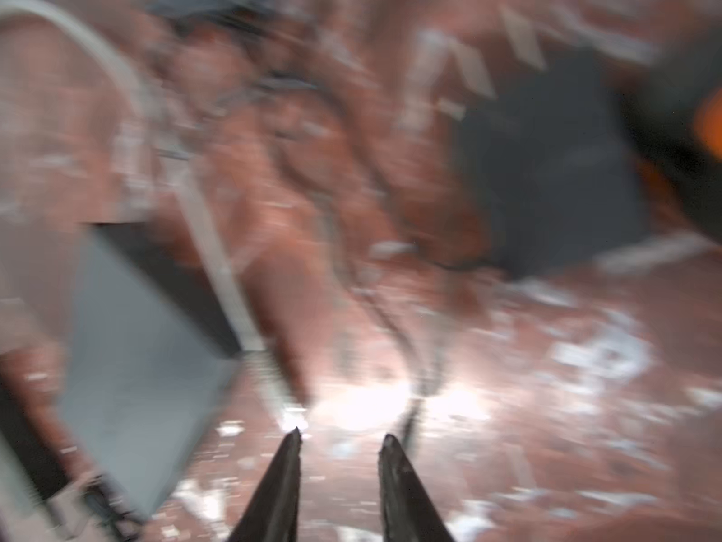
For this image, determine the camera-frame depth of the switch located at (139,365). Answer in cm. The depth is 15.9 cm.
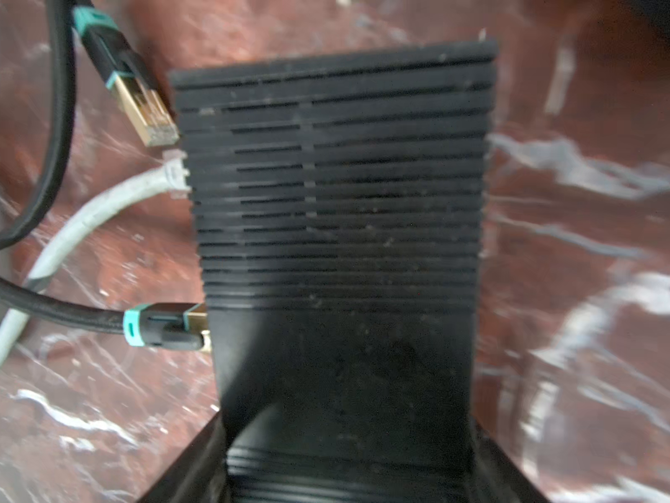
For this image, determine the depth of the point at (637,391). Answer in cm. The depth is 7.6 cm.
